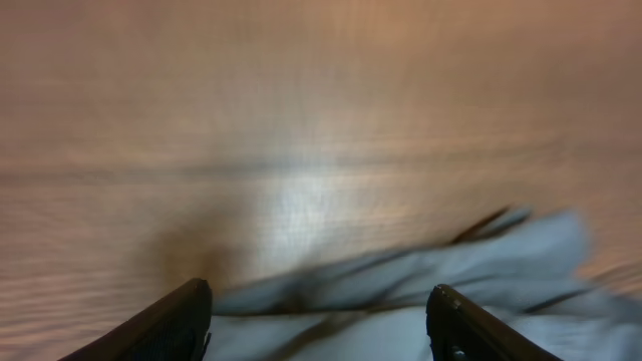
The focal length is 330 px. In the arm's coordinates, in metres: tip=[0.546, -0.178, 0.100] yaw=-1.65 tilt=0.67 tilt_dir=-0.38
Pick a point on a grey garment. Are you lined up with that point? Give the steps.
Grey garment: pixel (339, 311)
Where the gripper would land if lowered straight down: (280, 266)
Error right in the picture ≈ 0.038 m
Error up in the picture ≈ -0.028 m
Picture right, in the arm's axes = (cos(yaw), sin(yaw)) = (cos(-1.65), sin(-1.65)) = (-0.079, -0.997)
Picture up, in the arm's axes = (-sin(yaw), cos(yaw)) = (0.997, -0.079)
Move = error right × picture right + error up × picture up = 0.038 × (-0.079, -0.997) + (-0.028) × (0.997, -0.079) = (-0.031, -0.036) m
Goal = tip + move = (0.546, -0.178) + (-0.031, -0.036) = (0.515, -0.214) m
Length of the move = √((-0.031)² + (-0.036)²) = 0.048 m
Lined up (within 0.02 m)? 0.048 ≥ 0.02, so no
